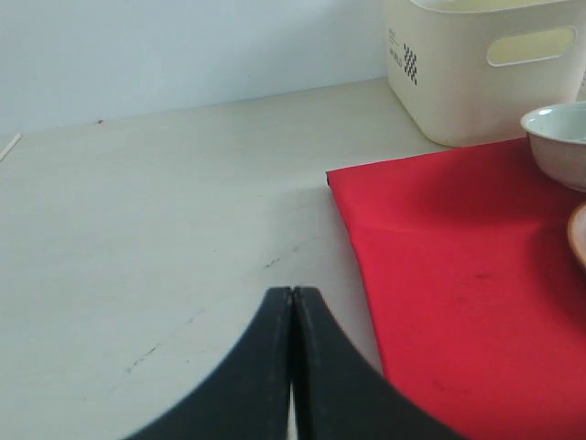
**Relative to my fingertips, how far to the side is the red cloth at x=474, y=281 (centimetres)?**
12.7 centimetres to the right, roughly.

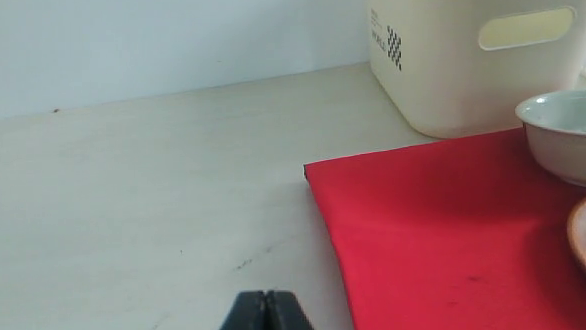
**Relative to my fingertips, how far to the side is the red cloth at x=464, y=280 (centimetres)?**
12.8 centimetres to the right, roughly.

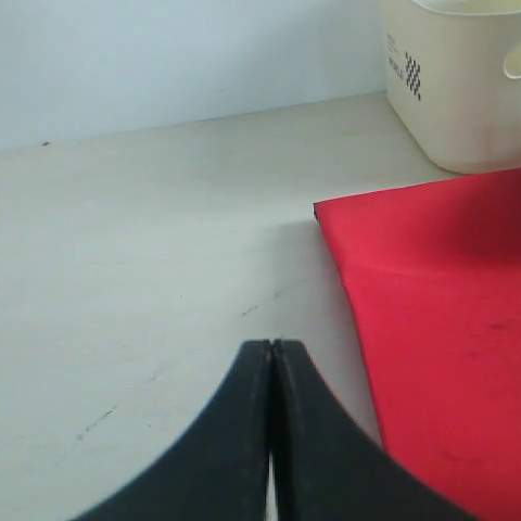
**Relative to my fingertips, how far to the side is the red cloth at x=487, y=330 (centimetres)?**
12.8 centimetres to the right, roughly.

